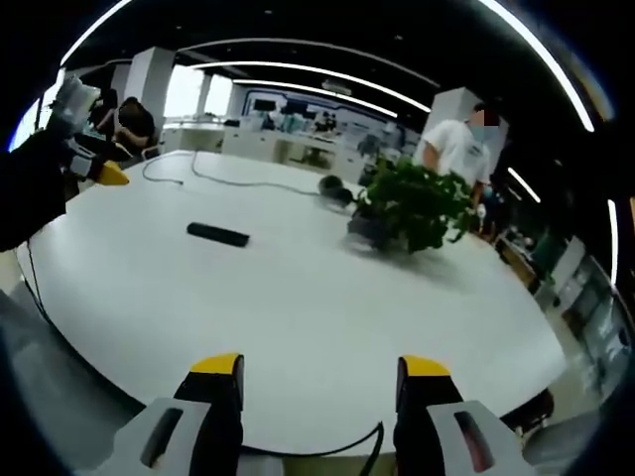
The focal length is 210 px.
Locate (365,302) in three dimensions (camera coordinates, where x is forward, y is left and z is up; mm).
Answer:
(382, -89, -86)

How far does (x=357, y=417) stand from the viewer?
0.204 metres

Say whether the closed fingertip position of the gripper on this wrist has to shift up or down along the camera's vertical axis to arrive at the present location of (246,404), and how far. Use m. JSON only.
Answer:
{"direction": "down", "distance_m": 0.113}

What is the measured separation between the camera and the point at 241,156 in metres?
2.426

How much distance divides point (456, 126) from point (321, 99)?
4180 mm

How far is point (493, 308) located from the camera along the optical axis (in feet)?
1.600

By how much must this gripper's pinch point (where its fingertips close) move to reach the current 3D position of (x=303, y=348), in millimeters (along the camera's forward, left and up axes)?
(146, 32, -72)

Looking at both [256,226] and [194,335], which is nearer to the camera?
[194,335]

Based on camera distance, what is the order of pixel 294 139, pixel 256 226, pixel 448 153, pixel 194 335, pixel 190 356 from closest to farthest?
pixel 190 356 → pixel 194 335 → pixel 256 226 → pixel 448 153 → pixel 294 139

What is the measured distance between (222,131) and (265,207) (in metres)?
2.547

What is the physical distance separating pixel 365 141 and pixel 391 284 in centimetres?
301.6

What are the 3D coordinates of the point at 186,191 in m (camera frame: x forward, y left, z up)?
(0.555, 0.424, 0.211)

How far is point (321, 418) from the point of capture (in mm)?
195

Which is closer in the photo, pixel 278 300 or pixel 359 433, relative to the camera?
pixel 359 433

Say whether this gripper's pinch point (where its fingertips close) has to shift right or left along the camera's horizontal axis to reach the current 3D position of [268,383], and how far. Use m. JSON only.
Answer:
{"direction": "left", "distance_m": 0.072}

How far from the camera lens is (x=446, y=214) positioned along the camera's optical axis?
0.491m

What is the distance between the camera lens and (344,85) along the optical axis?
3647 millimetres

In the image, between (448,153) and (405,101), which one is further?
(405,101)

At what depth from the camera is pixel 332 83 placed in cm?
365.4

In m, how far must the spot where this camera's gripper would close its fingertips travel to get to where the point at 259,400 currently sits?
0.154

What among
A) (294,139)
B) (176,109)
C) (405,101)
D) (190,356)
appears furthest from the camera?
(405,101)

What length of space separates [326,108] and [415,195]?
4.866m

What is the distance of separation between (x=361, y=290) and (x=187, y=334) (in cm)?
32.1

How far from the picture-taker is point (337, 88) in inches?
146.31

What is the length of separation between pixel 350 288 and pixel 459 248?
28.79 inches

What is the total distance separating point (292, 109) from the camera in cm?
406.8

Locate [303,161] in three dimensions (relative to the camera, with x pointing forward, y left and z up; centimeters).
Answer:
(342.0, 26.3, 169.8)
